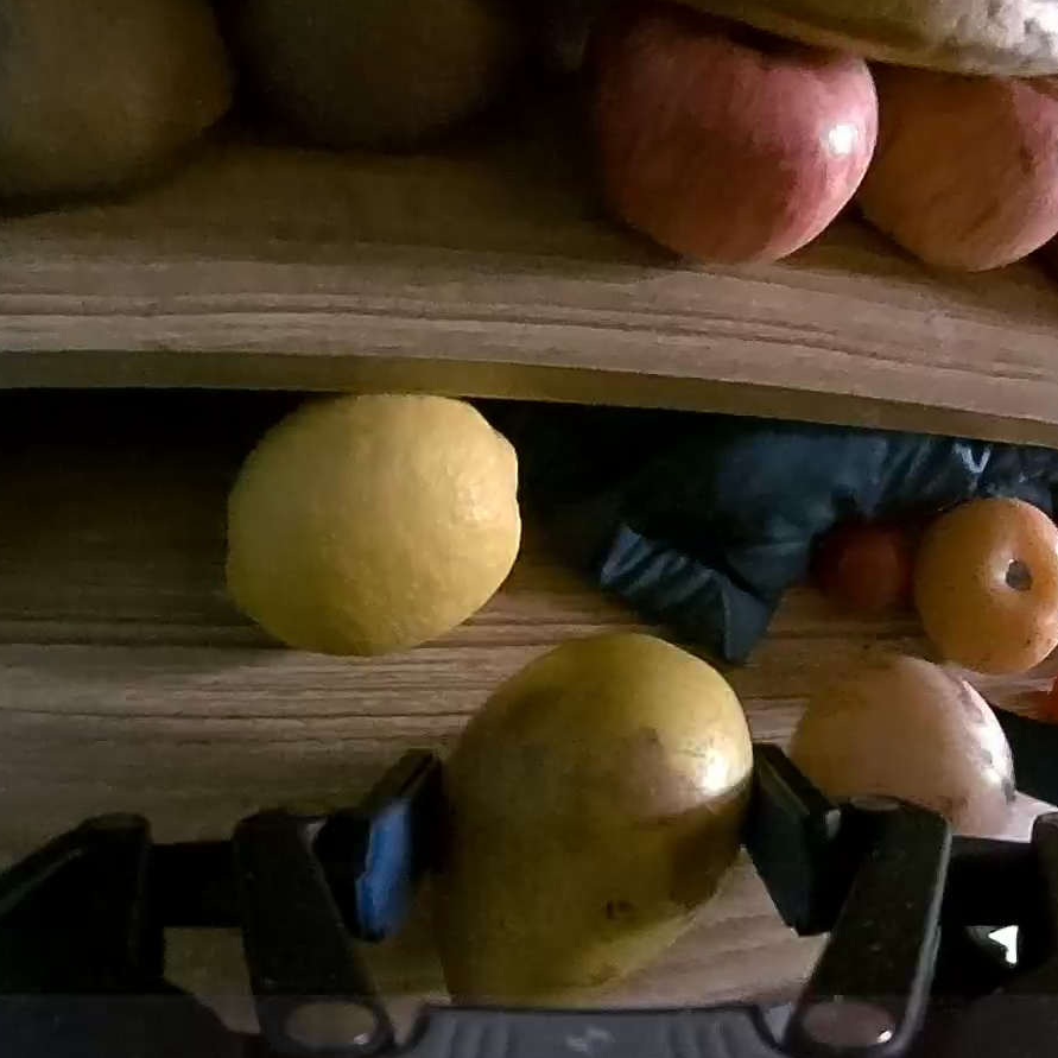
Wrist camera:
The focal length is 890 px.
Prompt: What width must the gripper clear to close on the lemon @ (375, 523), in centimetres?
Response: 5.7 cm.

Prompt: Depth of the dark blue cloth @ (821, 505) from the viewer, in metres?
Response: 0.205 m.

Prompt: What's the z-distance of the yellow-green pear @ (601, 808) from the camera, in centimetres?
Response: 11.8 cm.

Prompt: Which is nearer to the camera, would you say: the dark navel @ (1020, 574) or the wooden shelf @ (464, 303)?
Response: The wooden shelf.

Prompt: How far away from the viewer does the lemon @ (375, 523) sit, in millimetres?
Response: 154 mm.

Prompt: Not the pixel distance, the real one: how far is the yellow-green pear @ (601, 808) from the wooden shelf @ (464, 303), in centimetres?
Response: 9.4 cm.

